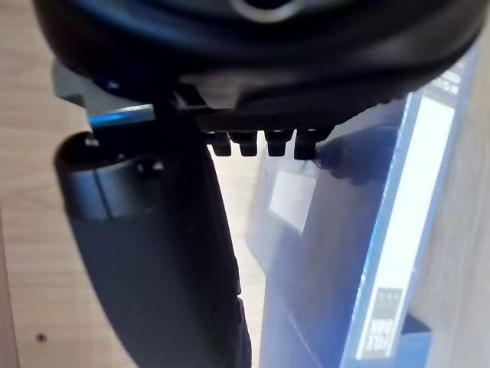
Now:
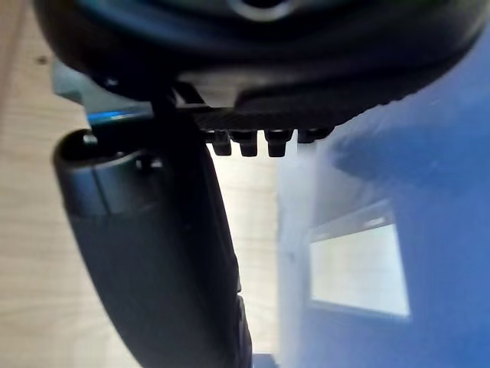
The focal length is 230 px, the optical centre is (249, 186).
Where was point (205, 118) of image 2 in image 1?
on the gripper
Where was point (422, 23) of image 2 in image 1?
on the gripper
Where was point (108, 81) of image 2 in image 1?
on the gripper
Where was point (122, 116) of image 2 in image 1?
moved
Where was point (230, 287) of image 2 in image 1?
on the gripper
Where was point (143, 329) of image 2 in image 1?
on the gripper
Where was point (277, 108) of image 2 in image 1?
on the gripper
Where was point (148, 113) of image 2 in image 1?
on the gripper
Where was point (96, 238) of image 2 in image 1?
on the gripper
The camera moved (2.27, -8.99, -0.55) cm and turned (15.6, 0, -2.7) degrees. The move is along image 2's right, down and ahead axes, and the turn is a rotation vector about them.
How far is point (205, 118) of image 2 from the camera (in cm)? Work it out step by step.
Match in image 1: it moves with the camera, so can't triangulate
Depth ≈ 6.7 cm
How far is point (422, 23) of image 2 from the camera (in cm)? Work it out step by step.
Match in image 1: it moves with the camera, so can't triangulate
Depth ≈ 3.9 cm
